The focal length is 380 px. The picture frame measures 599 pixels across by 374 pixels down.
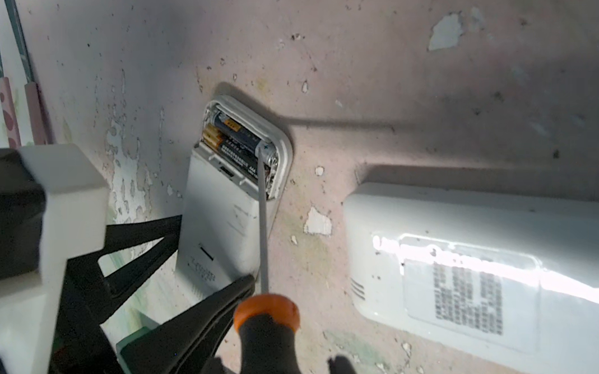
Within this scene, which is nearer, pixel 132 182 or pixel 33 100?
pixel 132 182

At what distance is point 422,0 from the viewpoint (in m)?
0.13

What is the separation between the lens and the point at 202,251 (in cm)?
22.7

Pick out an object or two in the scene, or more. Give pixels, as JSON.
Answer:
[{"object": "screwdriver", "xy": [265, 327]}]

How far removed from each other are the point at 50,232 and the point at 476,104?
0.15m

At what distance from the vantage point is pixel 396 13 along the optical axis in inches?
5.29

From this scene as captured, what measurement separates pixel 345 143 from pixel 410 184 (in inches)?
1.21

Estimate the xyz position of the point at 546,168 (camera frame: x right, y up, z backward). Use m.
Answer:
(0.076, 0.006, -0.124)

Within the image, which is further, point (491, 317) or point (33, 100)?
point (33, 100)

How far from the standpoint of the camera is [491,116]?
127 millimetres

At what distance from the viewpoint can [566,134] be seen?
118 millimetres

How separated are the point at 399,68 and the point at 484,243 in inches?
2.47

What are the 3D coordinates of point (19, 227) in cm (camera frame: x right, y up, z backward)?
(-8.6, -1.1, -11.2)

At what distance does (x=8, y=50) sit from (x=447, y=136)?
0.43m

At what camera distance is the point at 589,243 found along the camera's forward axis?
109 millimetres

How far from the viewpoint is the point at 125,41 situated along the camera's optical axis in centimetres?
23.7

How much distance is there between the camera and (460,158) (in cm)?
13.7

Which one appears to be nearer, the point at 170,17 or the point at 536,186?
the point at 536,186
